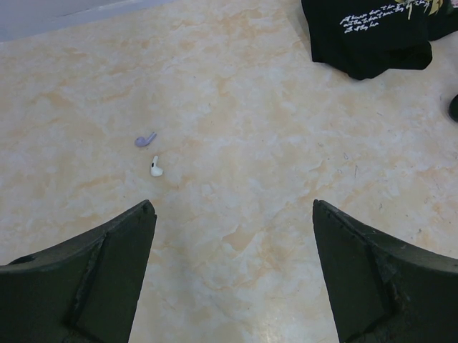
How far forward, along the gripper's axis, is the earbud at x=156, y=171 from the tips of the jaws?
6.6 in
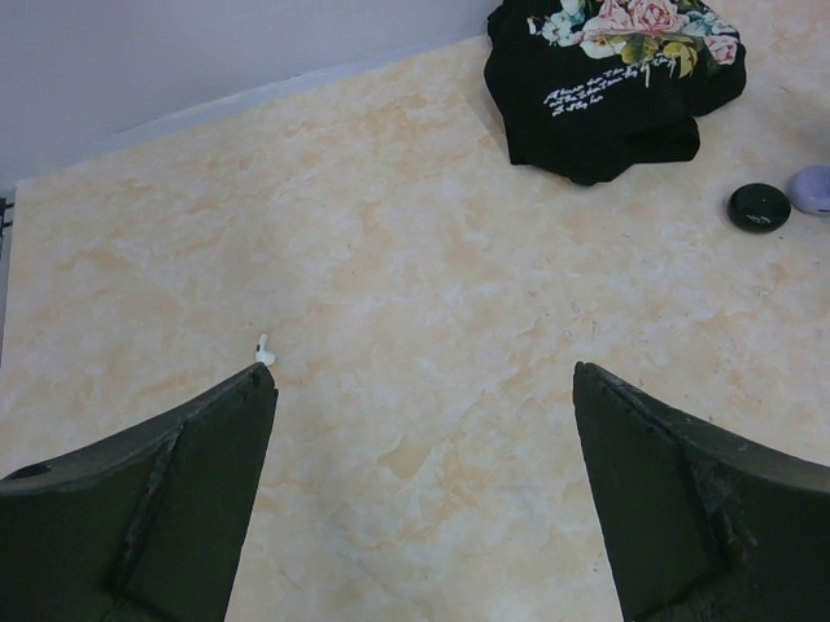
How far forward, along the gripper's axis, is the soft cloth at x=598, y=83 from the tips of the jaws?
14.9 in
